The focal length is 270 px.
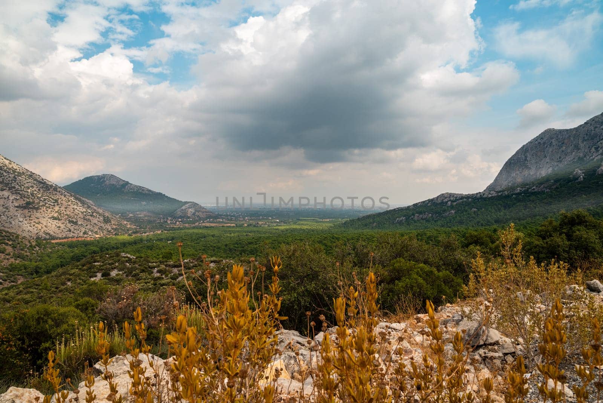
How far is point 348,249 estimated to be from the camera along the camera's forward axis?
70.1 ft

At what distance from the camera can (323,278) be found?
12.9 meters

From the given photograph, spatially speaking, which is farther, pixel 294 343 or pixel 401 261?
pixel 401 261

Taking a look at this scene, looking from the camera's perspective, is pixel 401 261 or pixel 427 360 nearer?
pixel 427 360

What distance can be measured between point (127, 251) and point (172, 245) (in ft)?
38.0

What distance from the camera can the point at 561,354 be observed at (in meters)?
1.53

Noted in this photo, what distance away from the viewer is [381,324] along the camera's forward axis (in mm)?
6898

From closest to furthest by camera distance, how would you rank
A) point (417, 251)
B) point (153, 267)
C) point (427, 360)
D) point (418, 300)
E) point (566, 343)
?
point (427, 360) → point (566, 343) → point (418, 300) → point (417, 251) → point (153, 267)

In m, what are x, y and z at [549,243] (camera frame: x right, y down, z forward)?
(15.22, 2.58, 16.67)

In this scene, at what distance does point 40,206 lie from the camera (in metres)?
72.8

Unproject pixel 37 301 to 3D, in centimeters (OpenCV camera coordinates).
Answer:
(-2024, 764, 2084)

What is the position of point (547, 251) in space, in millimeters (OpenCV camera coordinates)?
(15134, 3069, 16703)

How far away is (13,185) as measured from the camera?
70.9 meters

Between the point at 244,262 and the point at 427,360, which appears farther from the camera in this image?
the point at 244,262

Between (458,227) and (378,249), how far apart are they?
53805 mm

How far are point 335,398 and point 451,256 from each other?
18992 mm

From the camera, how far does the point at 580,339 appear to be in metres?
4.39

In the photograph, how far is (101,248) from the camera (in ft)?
210

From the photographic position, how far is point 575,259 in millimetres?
14969

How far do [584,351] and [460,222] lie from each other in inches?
3197

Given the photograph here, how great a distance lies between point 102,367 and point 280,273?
950 centimetres

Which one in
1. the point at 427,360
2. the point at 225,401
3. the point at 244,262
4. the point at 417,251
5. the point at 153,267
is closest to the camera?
the point at 225,401

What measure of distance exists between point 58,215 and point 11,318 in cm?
9222
